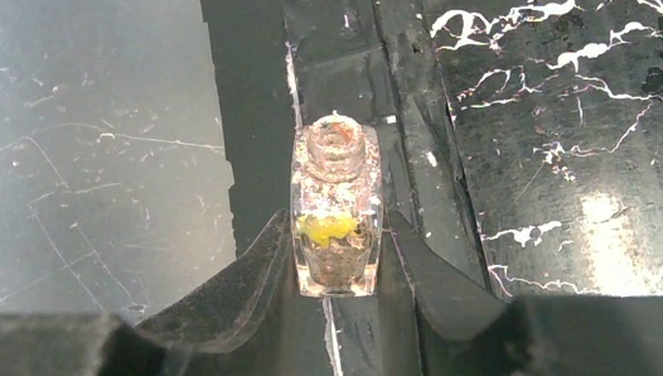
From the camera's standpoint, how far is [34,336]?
3.7 cm

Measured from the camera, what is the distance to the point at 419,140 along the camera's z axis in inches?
13.53

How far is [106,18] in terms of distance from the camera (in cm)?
41.6

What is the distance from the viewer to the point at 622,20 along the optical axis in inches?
12.24

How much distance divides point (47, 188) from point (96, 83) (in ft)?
0.28

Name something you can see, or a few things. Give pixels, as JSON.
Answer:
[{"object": "small clear uncapped bottle", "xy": [335, 213]}]

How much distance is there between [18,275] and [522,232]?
34.8cm

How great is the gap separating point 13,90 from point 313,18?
24.9 cm

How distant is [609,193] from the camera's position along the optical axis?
11.81 inches

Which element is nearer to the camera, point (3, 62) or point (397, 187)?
point (397, 187)

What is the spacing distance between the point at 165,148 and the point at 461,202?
0.672ft

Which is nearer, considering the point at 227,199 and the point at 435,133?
the point at 435,133

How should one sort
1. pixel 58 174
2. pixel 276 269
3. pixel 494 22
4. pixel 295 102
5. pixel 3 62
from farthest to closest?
pixel 3 62
pixel 58 174
pixel 295 102
pixel 494 22
pixel 276 269

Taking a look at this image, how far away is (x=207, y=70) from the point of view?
1.258 feet

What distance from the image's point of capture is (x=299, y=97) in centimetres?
36.2

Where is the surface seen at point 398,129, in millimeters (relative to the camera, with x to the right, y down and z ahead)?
(43, -38, 345)

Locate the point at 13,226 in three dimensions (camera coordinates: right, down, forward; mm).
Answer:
(-234, 28, 410)

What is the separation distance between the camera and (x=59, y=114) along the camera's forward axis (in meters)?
0.41
